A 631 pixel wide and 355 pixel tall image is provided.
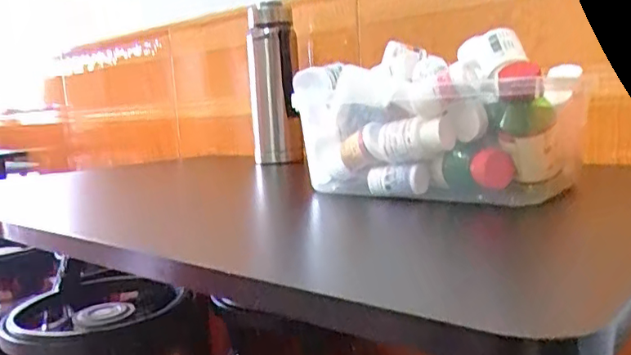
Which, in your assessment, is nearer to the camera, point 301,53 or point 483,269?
point 483,269

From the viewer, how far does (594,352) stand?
19.2cm

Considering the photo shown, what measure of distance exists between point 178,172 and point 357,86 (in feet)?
1.840

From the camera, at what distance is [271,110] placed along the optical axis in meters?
0.868

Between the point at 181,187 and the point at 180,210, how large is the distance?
0.079 metres

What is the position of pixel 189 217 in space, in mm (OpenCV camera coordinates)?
(-252, 79, 1118)

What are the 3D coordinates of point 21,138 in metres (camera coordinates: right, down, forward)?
(-0.999, -0.132, 1.906)

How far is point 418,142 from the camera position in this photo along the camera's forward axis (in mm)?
441

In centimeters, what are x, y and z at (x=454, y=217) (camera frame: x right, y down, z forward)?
(11.2, 3.2, 45.3)

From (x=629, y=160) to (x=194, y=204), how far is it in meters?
0.759

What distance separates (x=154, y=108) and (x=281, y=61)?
0.499 metres

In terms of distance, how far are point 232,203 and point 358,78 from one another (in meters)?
0.693

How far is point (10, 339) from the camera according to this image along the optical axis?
64.1 centimetres

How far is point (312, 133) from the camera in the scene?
1.770 ft

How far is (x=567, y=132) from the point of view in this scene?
43.1 centimetres

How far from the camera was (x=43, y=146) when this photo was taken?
1835mm

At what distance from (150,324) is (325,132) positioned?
331 mm

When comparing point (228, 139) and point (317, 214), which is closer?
point (317, 214)

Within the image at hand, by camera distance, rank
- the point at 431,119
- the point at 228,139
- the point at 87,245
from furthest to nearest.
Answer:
1. the point at 228,139
2. the point at 431,119
3. the point at 87,245

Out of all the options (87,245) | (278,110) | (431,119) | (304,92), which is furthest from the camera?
(278,110)

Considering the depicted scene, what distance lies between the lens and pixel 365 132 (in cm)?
47.2

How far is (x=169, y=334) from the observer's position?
692mm

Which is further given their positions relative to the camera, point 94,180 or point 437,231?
point 94,180
